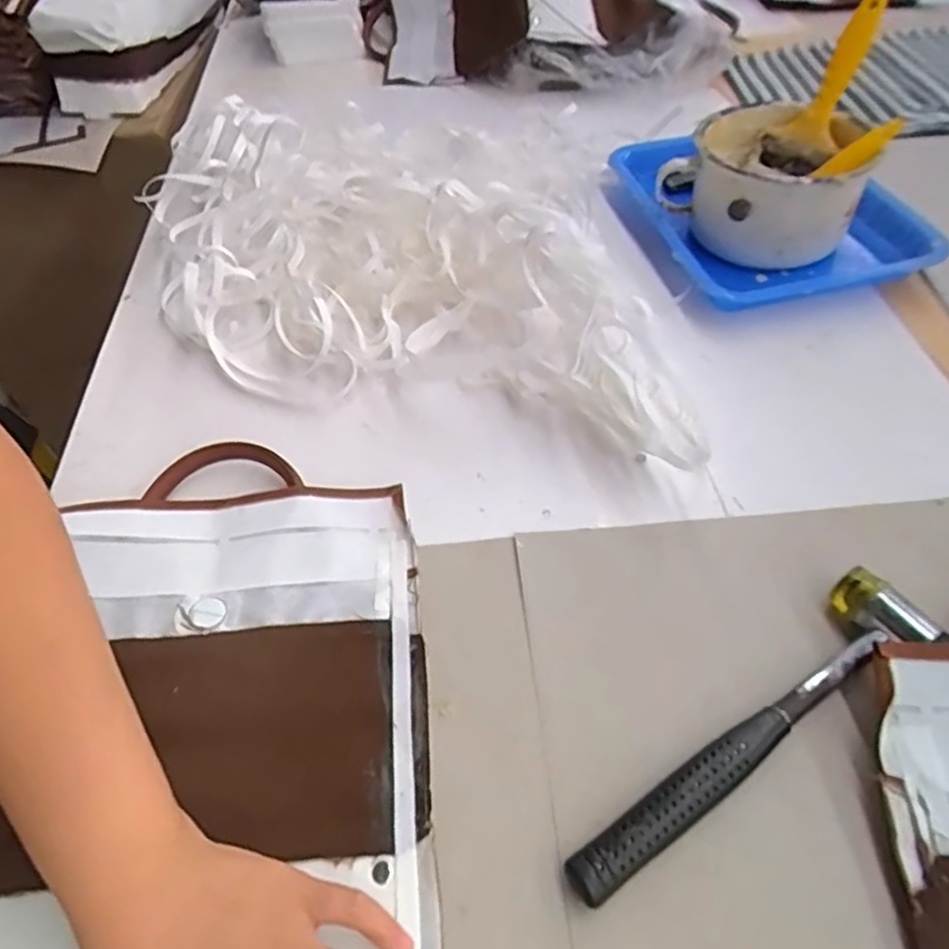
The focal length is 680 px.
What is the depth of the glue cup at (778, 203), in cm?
57.6
